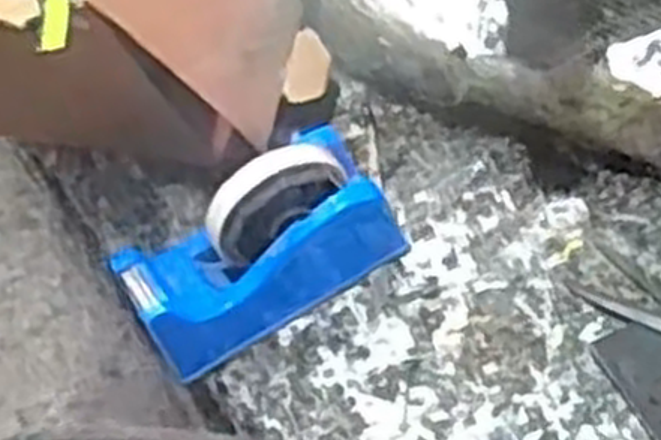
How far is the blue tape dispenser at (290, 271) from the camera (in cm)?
66.7
